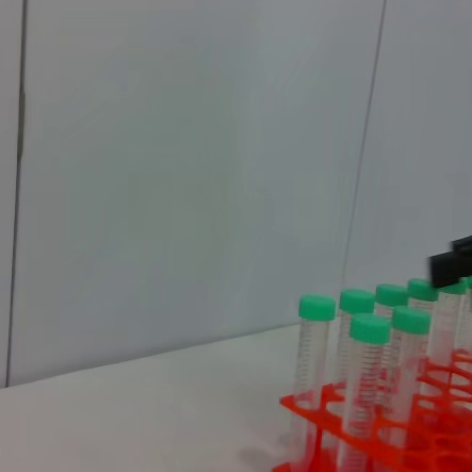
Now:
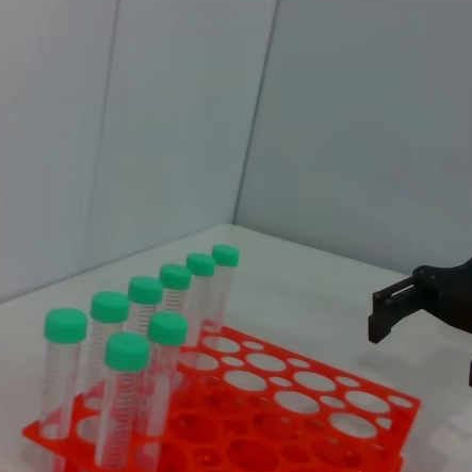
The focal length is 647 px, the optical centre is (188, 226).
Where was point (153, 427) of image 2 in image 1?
[399, 415]
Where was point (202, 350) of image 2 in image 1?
[454, 370]
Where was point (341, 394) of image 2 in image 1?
out of view
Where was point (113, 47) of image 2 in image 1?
[369, 106]
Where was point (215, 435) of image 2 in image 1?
[462, 432]
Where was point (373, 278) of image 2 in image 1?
out of view
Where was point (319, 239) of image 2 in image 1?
out of view
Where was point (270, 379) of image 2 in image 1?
out of view
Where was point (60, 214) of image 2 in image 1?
[317, 257]
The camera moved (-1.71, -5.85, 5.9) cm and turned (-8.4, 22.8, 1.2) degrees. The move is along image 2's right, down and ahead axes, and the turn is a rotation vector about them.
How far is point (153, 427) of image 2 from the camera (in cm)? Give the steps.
Same point in image 1: (399, 415)
Lens distortion: small
With the camera's turn undone = (399, 415) rotated by (8.4, -22.8, -1.2) degrees = (134, 307)
Shift in y = 307 − 427 = -120 px
Pixels from centre = 307 − 226 = 81 px
Depth = (focal length × move down − pixels from centre × move ahead) / shift = (647 × (-5.85) − 81 × 5.9) / (-120) = (-3784.95 − 477.9) / (-120) = -4262.85 / (-120) = 35.5 cm
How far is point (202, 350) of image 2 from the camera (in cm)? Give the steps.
Same point in image 1: (454, 370)
Lens distortion: small
With the camera's turn undone = (454, 370) rotated by (8.4, -22.8, -1.2) degrees = (182, 262)
Shift in y = 262 − 350 = -88 px
Pixels from centre = 262 − 226 = 36 px
Depth = (focal length × move down − pixels from centre × move ahead) / shift = (647 × (-5.85) − 36 × 5.9) / (-88) = (-3784.95 − 212.4) / (-88) = -3997.35 / (-88) = 45.4 cm
